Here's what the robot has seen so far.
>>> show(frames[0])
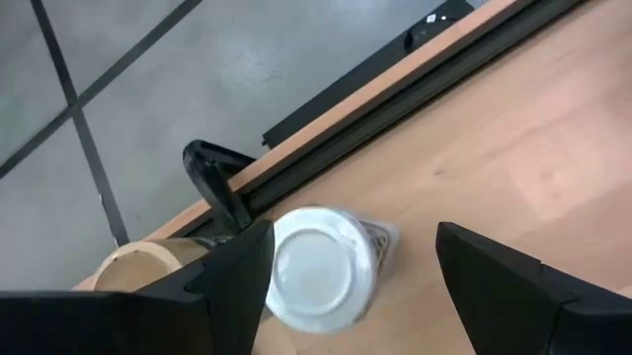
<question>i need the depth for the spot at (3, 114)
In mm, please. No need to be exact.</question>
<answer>1815 mm</answer>
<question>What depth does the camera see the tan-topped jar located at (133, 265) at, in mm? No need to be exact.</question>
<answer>136 mm</answer>
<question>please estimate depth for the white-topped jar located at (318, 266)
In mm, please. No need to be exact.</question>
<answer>115 mm</answer>
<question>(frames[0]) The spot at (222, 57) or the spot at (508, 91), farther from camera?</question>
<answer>the spot at (222, 57)</answer>
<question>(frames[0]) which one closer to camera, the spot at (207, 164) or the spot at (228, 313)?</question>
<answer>the spot at (228, 313)</answer>
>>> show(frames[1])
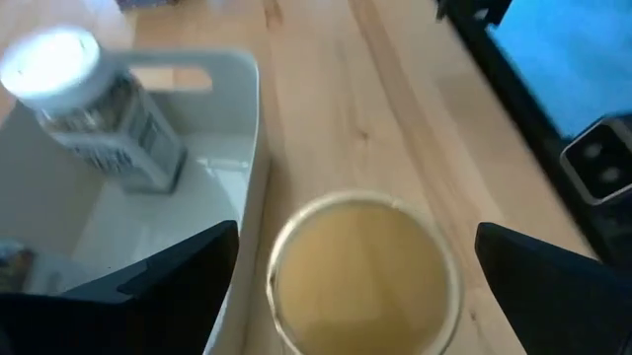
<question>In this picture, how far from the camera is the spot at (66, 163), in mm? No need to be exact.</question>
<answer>208 mm</answer>
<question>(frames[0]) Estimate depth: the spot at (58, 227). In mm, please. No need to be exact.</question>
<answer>1538 mm</answer>
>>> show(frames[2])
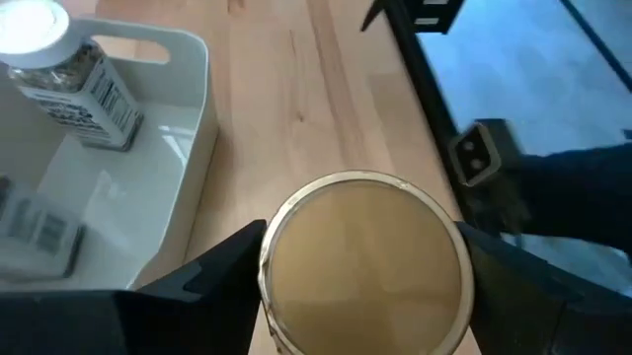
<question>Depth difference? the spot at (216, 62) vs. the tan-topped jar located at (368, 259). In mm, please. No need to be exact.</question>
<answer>243 mm</answer>
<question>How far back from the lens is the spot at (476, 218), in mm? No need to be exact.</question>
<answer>267 mm</answer>
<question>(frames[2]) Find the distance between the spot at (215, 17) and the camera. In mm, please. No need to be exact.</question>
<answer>362 mm</answer>
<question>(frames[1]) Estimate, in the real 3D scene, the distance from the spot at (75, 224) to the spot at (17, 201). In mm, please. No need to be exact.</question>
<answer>43 mm</answer>
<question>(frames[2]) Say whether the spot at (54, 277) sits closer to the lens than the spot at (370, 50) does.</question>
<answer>yes</answer>
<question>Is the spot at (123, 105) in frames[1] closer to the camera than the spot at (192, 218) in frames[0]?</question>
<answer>yes</answer>
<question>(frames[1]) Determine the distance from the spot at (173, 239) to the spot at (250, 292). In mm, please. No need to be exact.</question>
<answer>69 mm</answer>
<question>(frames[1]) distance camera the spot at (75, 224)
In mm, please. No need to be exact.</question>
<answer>215 mm</answer>
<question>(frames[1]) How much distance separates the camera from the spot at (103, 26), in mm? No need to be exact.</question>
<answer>350 mm</answer>
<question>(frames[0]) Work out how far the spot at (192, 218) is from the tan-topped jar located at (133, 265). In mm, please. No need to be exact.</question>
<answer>124 mm</answer>
